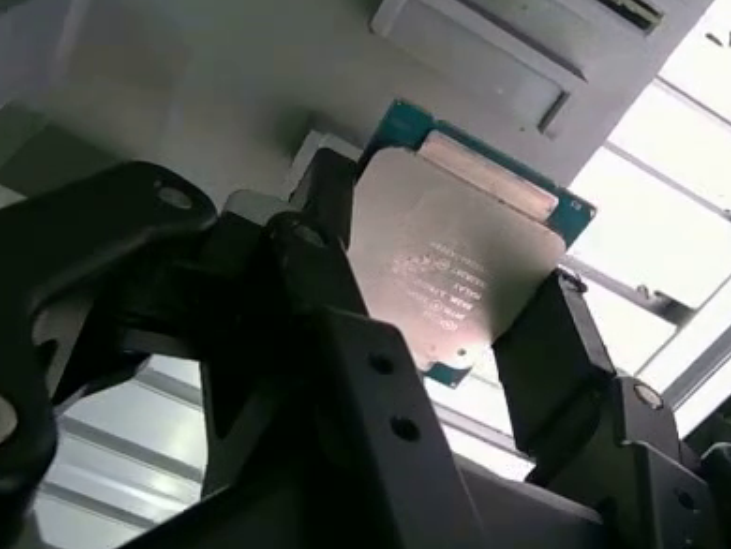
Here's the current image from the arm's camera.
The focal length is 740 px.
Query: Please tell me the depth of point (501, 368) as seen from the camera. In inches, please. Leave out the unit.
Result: 5.9
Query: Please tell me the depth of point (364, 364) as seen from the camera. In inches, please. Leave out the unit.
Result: 3.3
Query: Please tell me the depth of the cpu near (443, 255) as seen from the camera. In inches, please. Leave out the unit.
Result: 5.6
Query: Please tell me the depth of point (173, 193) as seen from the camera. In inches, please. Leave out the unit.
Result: 4.2
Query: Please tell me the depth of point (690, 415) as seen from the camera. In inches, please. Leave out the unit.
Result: 10.7
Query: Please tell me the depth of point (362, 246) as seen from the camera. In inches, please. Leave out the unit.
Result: 5.6
